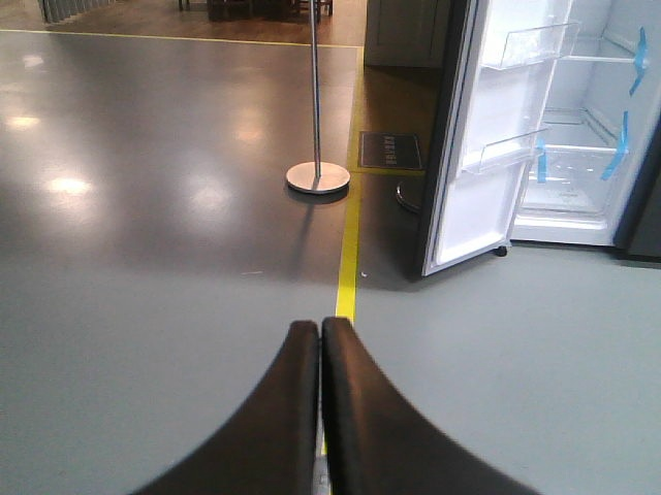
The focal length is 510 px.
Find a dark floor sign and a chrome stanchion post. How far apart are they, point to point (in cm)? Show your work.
Dark floor sign: at (384, 150), depth ≈ 247.0 cm
Chrome stanchion post: at (313, 177), depth ≈ 213.5 cm
Offset across the image ≈ 38.0 cm
Depth offset = 247.0 - 213.5 = 33.5 cm
Distance = sqrt(offset across the image^2 + depth offset^2) = sqrt(38.0^2 + 33.5^2) = 50.7 cm
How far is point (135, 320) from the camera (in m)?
1.433
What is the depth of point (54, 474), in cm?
103.9
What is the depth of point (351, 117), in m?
2.860
